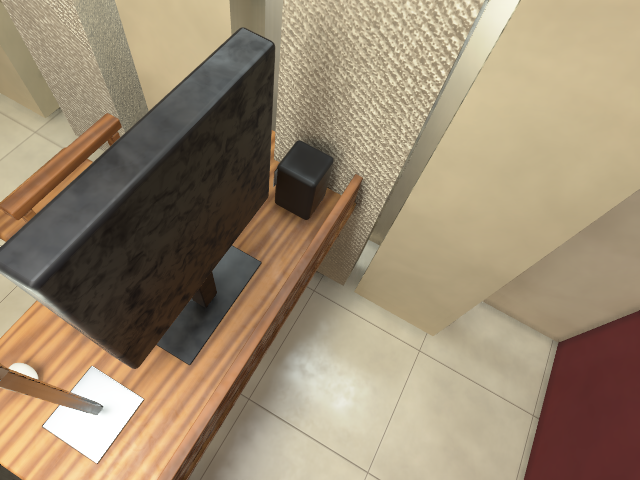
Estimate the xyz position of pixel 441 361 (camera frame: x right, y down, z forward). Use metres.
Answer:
(0.595, 0.595, 2.083)

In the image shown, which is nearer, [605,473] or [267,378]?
[605,473]

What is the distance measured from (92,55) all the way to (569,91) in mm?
1644

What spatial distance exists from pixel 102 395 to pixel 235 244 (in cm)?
56.8

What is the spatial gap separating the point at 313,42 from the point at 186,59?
52.1 centimetres

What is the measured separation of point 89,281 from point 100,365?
2.267 ft

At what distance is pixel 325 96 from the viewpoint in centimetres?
121.3

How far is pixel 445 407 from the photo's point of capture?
198.4 centimetres

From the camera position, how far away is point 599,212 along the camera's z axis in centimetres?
106.1

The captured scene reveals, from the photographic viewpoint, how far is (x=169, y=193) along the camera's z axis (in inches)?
27.38

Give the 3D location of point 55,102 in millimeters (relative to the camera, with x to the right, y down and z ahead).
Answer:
(-1481, -770, 2381)

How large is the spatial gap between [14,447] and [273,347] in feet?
3.57

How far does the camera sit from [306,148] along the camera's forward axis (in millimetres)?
1346

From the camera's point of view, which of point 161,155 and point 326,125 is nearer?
point 161,155

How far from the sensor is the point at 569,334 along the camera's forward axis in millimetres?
2108

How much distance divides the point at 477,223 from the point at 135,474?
1.17 meters

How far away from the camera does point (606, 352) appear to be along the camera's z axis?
1801 mm

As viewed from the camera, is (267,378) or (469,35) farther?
(267,378)

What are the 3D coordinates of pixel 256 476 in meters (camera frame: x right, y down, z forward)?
(-0.262, 0.976, 1.755)

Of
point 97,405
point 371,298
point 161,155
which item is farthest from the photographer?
point 371,298

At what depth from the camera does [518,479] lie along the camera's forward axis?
1882 mm

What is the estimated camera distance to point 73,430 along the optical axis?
109.5 centimetres

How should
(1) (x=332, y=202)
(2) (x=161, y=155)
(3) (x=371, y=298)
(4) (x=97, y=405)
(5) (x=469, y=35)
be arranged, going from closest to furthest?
(2) (x=161, y=155) < (5) (x=469, y=35) < (4) (x=97, y=405) < (1) (x=332, y=202) < (3) (x=371, y=298)
